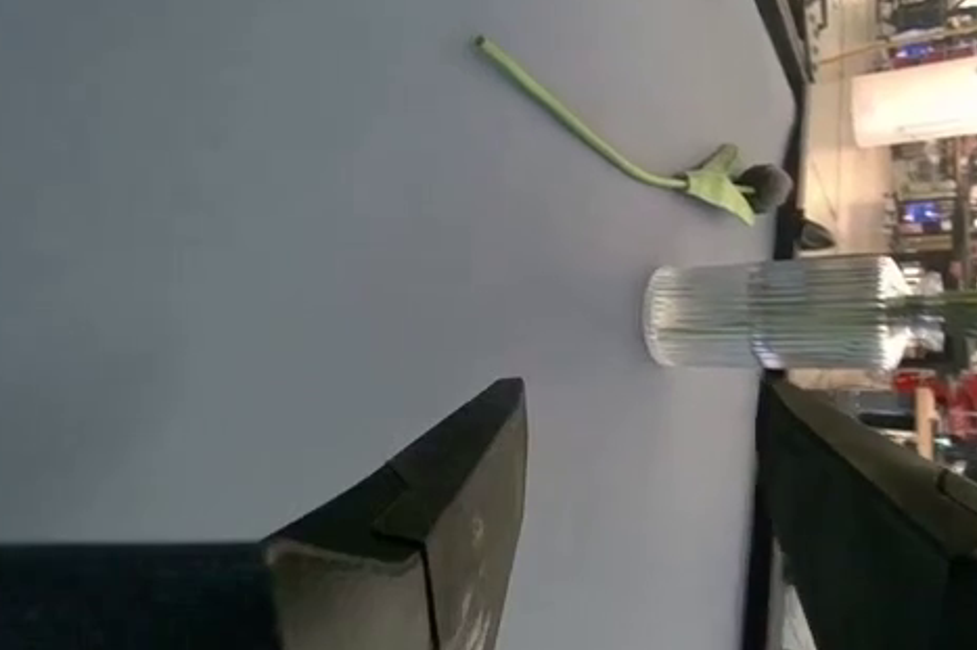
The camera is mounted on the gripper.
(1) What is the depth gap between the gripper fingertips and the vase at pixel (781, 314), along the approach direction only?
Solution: The vase at pixel (781, 314): 19.5 centimetres.
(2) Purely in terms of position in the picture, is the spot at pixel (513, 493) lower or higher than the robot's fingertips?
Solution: The spot at pixel (513, 493) is lower in the picture.
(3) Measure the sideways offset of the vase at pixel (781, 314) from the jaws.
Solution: I'd say 8.3 centimetres right.
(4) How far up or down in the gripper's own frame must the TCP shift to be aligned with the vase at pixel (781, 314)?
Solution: Shift 6.3 centimetres down.
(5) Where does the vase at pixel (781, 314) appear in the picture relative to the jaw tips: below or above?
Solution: The vase at pixel (781, 314) appears above the jaw tips in the picture.
